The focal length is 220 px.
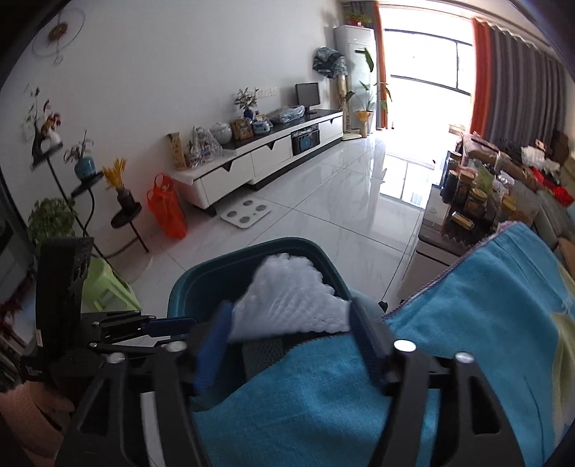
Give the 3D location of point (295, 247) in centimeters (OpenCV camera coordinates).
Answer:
(0.7, 0.0, 27.4)

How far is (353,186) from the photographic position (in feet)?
5.724

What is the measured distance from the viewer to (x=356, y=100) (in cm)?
262.6

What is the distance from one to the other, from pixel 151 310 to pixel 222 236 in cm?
66.0

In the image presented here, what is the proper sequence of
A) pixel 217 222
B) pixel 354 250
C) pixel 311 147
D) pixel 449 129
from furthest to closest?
1. pixel 449 129
2. pixel 311 147
3. pixel 217 222
4. pixel 354 250

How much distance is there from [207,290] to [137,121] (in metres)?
1.564

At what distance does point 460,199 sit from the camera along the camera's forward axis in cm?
77.6

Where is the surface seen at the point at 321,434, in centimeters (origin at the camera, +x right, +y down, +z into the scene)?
(1.6, 10.0, 8.5)

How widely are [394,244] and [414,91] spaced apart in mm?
3328

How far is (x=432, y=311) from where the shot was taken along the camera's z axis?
137 millimetres

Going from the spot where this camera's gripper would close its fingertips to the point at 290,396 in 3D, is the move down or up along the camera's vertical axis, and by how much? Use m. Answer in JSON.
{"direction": "down", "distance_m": 0.049}

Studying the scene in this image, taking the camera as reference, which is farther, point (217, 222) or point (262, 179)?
point (262, 179)

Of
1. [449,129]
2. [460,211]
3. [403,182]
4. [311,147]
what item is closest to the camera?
[460,211]

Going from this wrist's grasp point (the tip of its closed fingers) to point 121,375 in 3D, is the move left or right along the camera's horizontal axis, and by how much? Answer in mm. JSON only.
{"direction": "left", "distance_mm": 63}

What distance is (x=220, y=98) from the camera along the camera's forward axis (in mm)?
1503

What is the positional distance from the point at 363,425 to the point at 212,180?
1.545m

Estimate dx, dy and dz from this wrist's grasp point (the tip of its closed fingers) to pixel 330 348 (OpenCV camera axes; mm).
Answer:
(25, 30, 4)

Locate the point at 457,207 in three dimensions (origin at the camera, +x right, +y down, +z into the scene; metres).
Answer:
(0.780, -0.188, 0.797)

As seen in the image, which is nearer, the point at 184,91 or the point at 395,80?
the point at 184,91

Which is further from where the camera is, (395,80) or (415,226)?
(395,80)

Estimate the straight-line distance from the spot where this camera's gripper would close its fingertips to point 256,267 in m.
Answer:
0.160

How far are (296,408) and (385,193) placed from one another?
1.810 meters

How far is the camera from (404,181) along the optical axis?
5.855 ft

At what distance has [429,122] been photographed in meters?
2.791

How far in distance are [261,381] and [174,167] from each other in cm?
172.2

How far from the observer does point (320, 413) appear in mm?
96

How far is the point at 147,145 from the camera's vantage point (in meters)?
1.206
